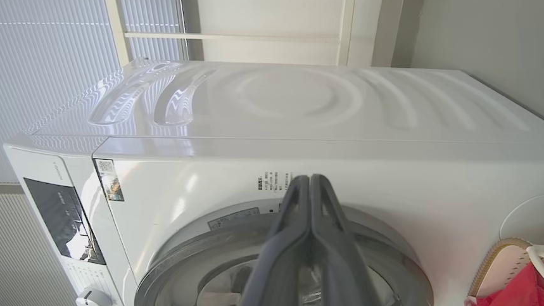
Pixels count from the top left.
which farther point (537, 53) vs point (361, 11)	point (361, 11)
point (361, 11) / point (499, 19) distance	52.5 centimetres
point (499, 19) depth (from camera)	58.0 centimetres
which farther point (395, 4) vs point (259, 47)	point (259, 47)
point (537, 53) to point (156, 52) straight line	110.2 centimetres
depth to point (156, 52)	112.5 centimetres
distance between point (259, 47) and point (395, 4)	48.0 centimetres
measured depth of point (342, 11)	99.1 centimetres
